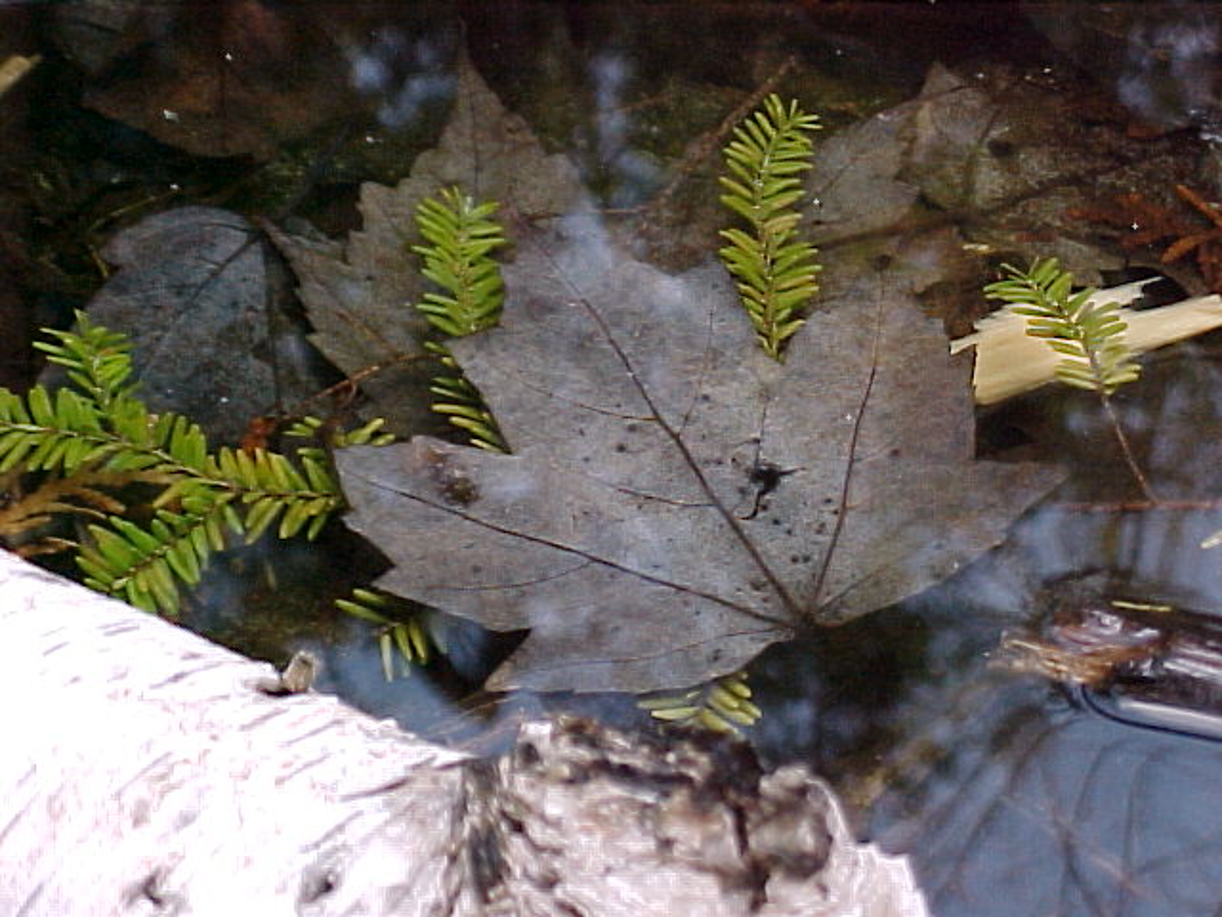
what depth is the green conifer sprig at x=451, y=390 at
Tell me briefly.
Around 30.5 cm.
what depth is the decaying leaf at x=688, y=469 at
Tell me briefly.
Around 28.4 cm.
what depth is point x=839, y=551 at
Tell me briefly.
Around 27.9 cm.
